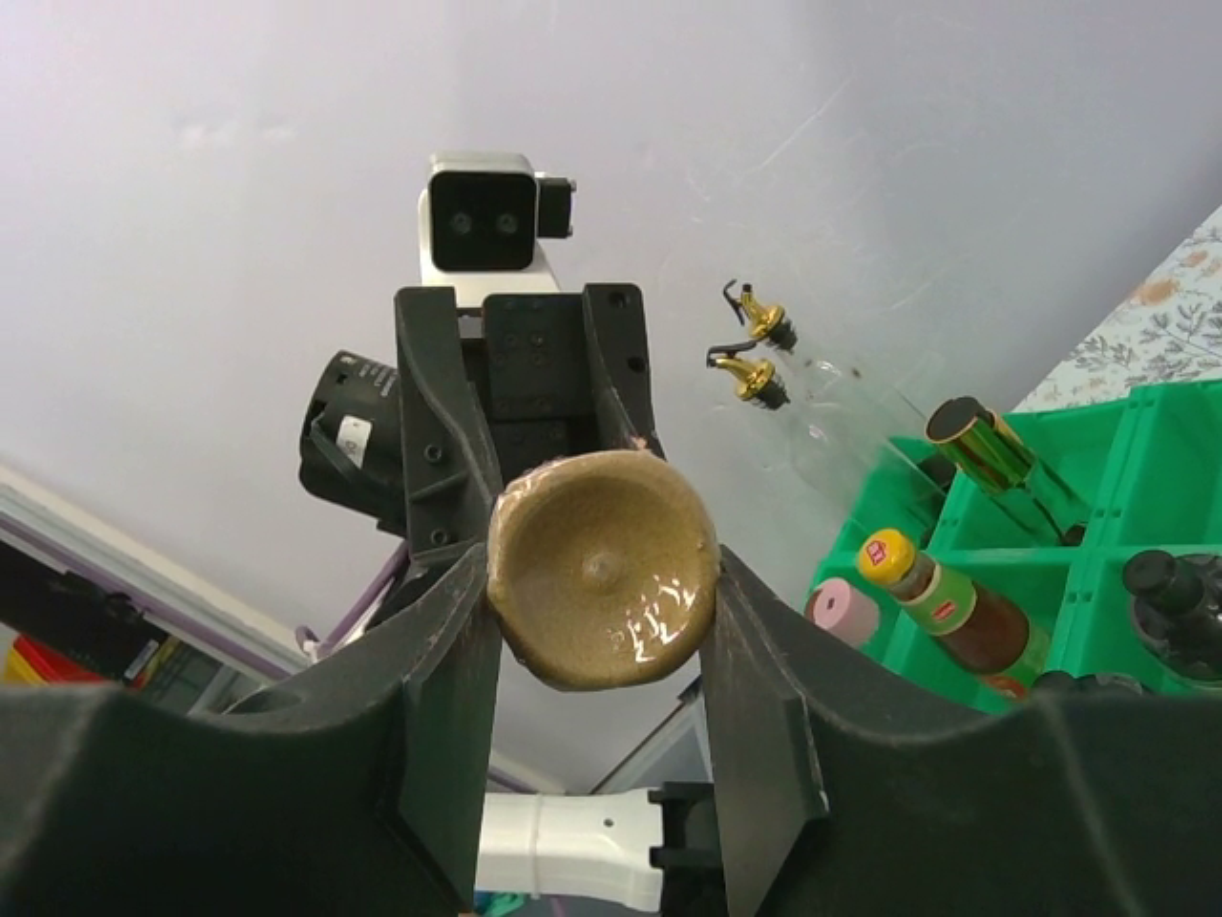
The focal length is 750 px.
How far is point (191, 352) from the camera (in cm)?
68.1
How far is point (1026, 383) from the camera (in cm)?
75.2
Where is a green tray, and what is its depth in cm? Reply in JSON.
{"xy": [1142, 453], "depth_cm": 47.4}
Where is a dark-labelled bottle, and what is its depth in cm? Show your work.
Pixel: (974, 621)
Edges: (934, 636), (973, 579)
Span in the image = sqrt((973 - 934)**2 + (636 - 579)**2) = 69 px
True span ~ 4.0 cm
Depth = focal length * true span / span in the image = 750 * 4.0 / 69 = 43.5 cm
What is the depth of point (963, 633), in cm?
43.8
